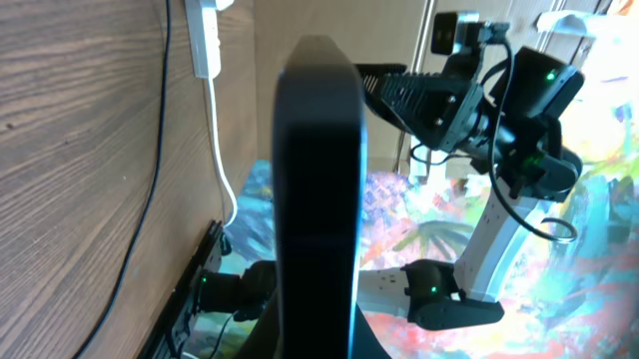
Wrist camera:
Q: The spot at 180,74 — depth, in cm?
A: Roughly 45.8 cm.
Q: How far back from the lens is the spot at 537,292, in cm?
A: Roughly 131.2 cm.
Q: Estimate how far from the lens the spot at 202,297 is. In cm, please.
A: Roughly 51.1 cm.
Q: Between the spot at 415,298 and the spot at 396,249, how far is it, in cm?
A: Roughly 78.9 cm.
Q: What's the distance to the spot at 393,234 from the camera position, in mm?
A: Roughly 1201 mm.
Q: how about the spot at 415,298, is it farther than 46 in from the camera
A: No.
